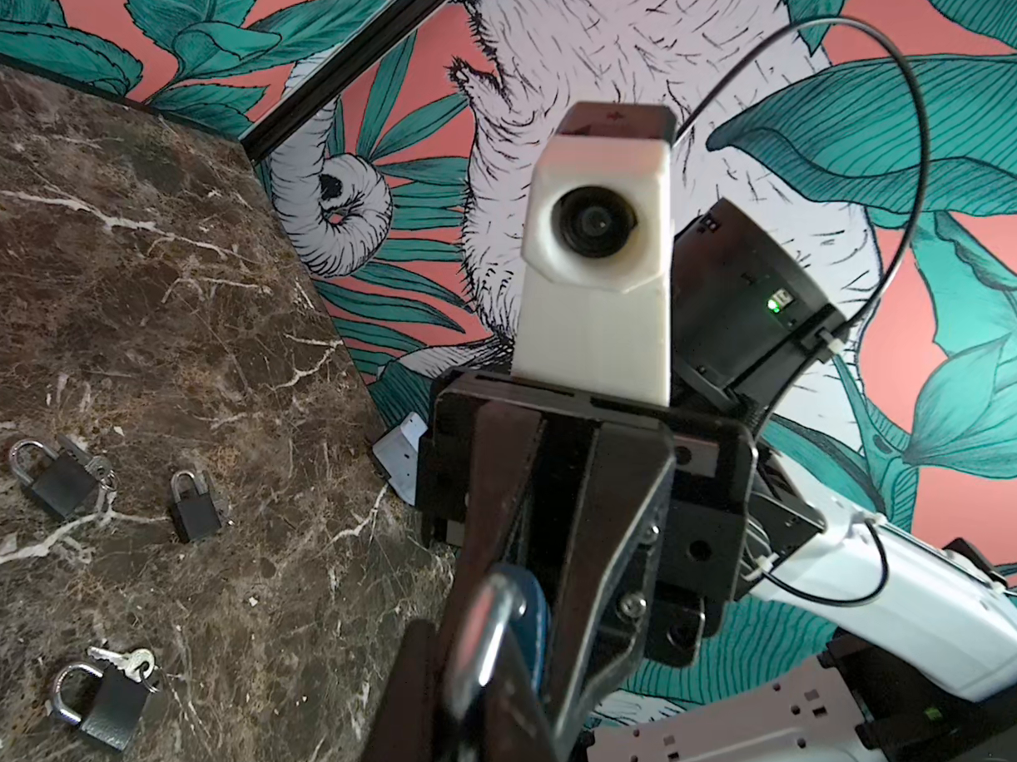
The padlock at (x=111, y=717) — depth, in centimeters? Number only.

30.6

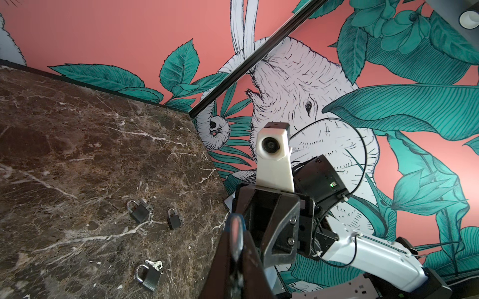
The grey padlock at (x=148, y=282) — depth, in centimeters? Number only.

32.4

